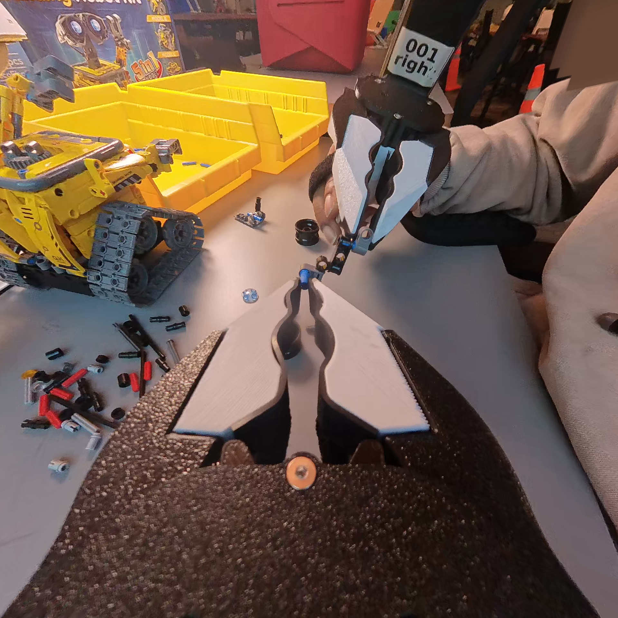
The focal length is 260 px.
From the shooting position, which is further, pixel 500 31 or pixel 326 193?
pixel 500 31

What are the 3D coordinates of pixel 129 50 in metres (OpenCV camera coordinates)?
(-0.324, -0.467, 0.468)

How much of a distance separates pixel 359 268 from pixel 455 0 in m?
0.202

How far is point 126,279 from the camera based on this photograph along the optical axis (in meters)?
0.218

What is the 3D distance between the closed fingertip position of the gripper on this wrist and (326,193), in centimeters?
8.5

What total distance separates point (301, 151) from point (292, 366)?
461 millimetres

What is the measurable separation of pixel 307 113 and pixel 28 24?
43.7 centimetres

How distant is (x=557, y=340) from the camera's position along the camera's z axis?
0.198 metres

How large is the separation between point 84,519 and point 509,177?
1.334 feet

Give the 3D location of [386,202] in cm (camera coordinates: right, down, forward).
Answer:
(4.6, -6.3, 15.4)

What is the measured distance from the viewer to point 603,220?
20.0 cm

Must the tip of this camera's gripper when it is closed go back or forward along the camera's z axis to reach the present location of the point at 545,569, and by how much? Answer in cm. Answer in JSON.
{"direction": "back", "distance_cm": 10.9}

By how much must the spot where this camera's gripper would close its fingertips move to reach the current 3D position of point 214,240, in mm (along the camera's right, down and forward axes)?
(-119, -72, 175)

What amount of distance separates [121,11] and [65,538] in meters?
0.723

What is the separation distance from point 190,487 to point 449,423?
6.1cm

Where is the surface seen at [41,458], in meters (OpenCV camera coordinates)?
(-0.171, 0.095, 0.166)

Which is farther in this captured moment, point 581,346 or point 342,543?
point 581,346

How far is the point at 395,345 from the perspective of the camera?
9.1 centimetres

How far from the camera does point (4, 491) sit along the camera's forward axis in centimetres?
15.4

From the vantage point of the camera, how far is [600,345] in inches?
7.00

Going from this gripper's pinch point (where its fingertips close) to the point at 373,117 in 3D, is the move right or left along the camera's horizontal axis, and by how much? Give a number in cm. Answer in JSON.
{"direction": "right", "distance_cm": 4.8}

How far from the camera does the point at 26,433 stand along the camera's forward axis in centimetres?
17.6

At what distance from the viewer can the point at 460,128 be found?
0.971ft

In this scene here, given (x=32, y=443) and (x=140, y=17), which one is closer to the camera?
(x=32, y=443)

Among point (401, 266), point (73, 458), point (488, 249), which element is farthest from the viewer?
point (488, 249)

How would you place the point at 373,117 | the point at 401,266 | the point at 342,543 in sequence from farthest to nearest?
the point at 401,266 → the point at 373,117 → the point at 342,543

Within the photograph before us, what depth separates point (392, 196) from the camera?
157 mm
